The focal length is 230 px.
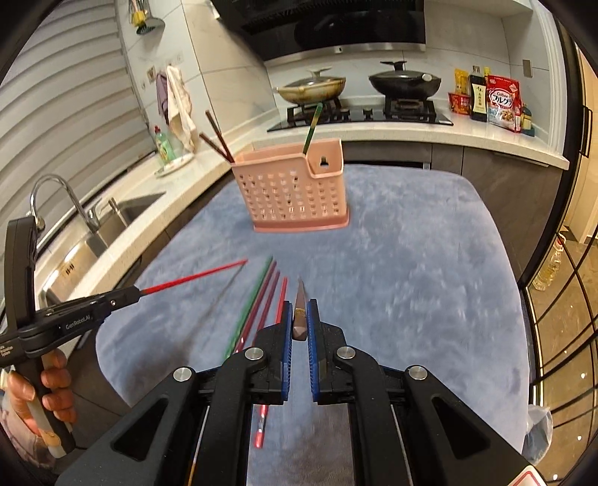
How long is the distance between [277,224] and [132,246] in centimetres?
35.7

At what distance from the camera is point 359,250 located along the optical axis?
35.9 centimetres

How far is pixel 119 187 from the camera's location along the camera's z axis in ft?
2.695

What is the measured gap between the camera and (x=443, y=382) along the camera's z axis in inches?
7.36

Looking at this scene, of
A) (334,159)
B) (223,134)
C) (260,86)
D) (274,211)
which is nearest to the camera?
(334,159)

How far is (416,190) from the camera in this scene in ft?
1.488

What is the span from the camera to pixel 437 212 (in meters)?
0.387

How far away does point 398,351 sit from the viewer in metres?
0.230

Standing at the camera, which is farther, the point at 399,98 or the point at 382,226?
the point at 399,98

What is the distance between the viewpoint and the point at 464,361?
0.637ft

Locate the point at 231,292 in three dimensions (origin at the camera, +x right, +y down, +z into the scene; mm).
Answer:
(-109, 65, 349)

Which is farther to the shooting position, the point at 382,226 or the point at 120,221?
the point at 120,221

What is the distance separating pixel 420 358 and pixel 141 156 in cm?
135.2

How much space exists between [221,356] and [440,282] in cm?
31.3

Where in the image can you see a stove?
(359, 112)

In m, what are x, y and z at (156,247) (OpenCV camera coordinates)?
(-0.375, -0.009, 0.520)

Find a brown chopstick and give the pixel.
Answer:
(300, 299)

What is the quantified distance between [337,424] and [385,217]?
0.348m

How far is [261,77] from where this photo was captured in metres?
1.048
